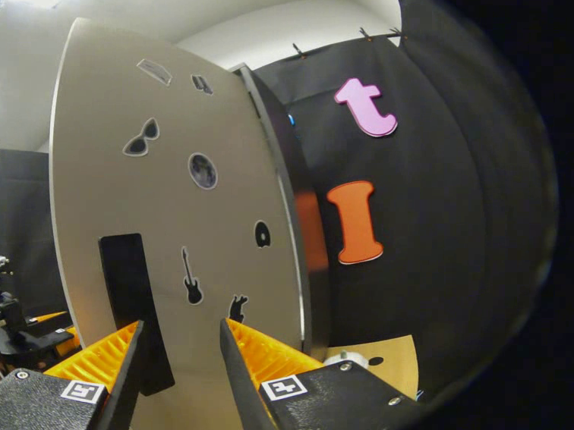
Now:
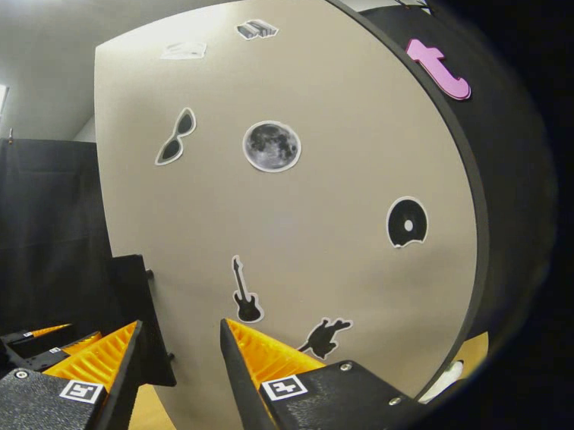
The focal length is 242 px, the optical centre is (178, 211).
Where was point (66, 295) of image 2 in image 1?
[42, 295]
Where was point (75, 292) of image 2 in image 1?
[50, 292]
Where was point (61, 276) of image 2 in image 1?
[38, 277]
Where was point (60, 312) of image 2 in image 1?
[37, 311]
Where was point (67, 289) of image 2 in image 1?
[43, 289]
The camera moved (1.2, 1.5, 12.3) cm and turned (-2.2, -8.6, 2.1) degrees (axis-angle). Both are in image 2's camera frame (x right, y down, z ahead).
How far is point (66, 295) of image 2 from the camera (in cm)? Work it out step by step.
In image 1: (42, 295)
Lens distortion: too large to triangulate
Depth ≈ 83.2 cm
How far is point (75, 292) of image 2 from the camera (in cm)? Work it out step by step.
In image 1: (50, 292)
Lens distortion: too large to triangulate
Depth ≈ 85.7 cm
